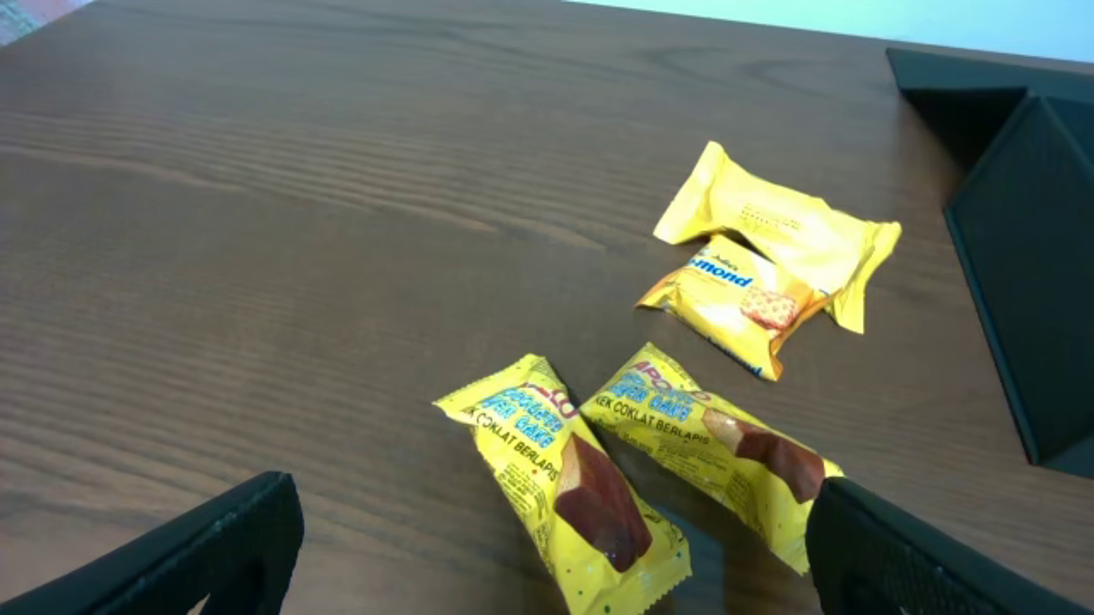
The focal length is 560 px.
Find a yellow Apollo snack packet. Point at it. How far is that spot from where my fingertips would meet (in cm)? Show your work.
Where the fingertips would meet: at (545, 504), depth ≈ 9.5 cm
Yellow Apollo snack packet: at (829, 246), depth ≈ 27.9 cm
Ahead = object depth - fingertip depth = 27.9 - 9.5 = 18.4 cm
Right of the fingertips ≈ 14.1 cm
Down from the fingertips ≈ -6.5 cm
Distance = sqrt(ahead^2 + right^2 + down^2) = sqrt(18.4^2 + 14.1^2 + (-6.5)^2) = 24.1 cm
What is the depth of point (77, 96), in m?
0.407
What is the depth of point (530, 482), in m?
0.199
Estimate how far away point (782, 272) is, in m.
0.271
